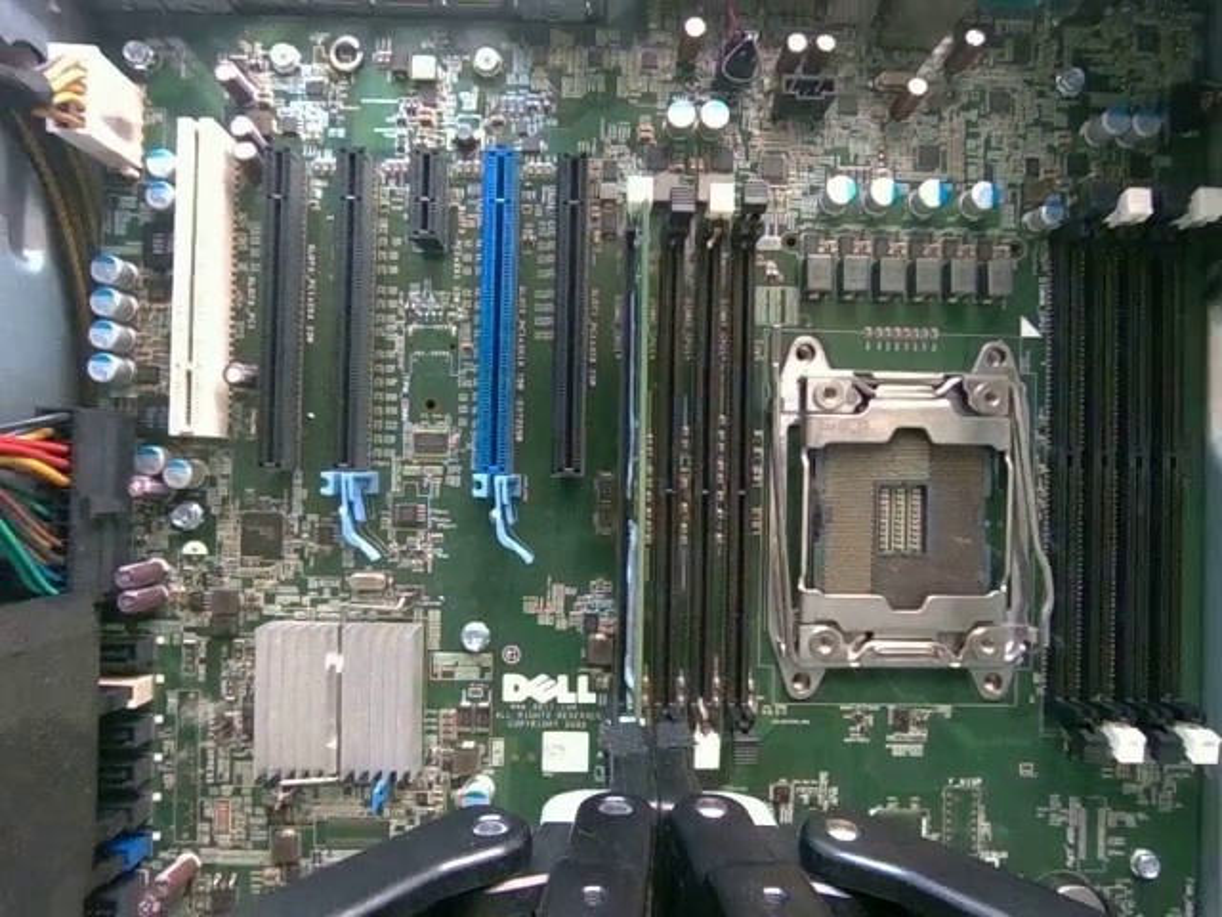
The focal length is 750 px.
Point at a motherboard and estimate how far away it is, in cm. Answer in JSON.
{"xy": [587, 381], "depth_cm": 21.6}
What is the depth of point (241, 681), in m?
0.214
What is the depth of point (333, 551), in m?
0.215
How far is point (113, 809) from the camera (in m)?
0.204
